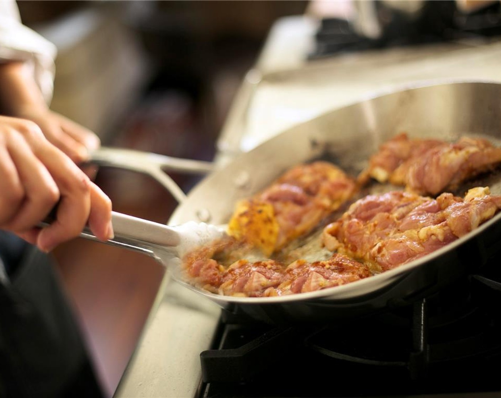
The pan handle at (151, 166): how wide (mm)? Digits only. 21
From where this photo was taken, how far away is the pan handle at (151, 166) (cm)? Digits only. 74.3
